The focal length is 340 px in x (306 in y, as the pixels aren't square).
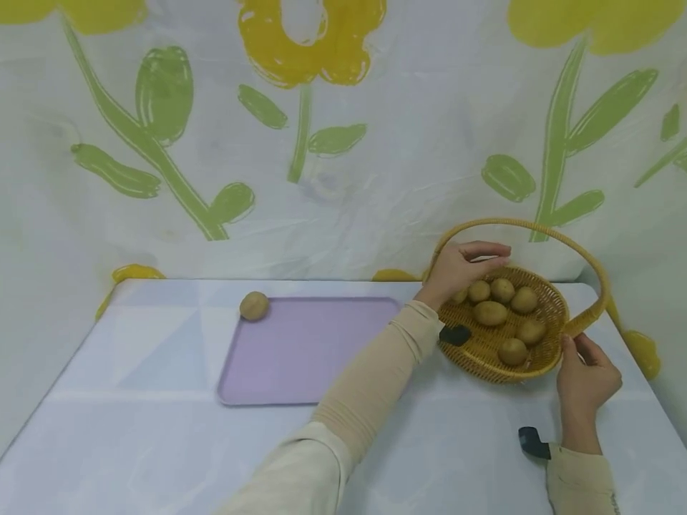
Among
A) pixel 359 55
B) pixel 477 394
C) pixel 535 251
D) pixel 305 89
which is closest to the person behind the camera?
pixel 359 55

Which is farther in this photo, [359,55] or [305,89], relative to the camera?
[305,89]

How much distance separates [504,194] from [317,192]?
0.318m

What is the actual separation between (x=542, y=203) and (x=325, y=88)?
0.412 metres

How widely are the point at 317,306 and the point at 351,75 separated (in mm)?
453

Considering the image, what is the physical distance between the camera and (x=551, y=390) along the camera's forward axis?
20.03 inches

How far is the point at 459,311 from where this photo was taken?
63.0 cm

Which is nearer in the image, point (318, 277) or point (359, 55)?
point (359, 55)

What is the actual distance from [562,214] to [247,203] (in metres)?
0.570

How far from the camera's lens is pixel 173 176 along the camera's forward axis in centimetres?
56.4

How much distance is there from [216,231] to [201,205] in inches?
2.43

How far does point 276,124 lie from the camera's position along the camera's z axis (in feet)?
1.633

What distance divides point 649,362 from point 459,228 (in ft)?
1.515

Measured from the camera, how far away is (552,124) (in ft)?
1.488

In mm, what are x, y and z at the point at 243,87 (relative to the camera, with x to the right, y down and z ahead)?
(-129, -249, 464)

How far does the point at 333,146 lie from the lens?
20.04 inches

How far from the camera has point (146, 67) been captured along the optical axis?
0.449 m

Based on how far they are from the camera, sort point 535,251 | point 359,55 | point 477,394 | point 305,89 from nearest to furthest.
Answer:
point 359,55 → point 305,89 → point 477,394 → point 535,251

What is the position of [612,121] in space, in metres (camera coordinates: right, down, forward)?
(0.399, -0.226, 0.447)

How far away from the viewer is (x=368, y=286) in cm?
71.7

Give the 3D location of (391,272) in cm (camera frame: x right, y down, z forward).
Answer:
(10.2, 3.6, 69.9)

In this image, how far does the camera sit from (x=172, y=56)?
0.438 m

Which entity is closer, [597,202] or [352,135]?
[352,135]
